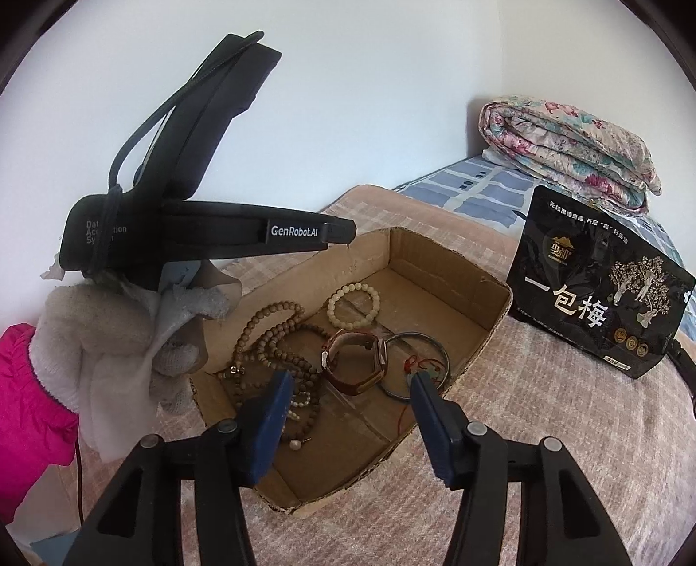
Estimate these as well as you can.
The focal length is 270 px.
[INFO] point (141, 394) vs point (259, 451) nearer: Point (259, 451).
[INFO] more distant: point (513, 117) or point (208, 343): Point (513, 117).
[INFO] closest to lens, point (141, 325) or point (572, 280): Point (141, 325).
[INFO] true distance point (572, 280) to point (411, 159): 548 mm.
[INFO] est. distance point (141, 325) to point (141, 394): 35 mm.
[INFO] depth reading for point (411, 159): 651 mm.
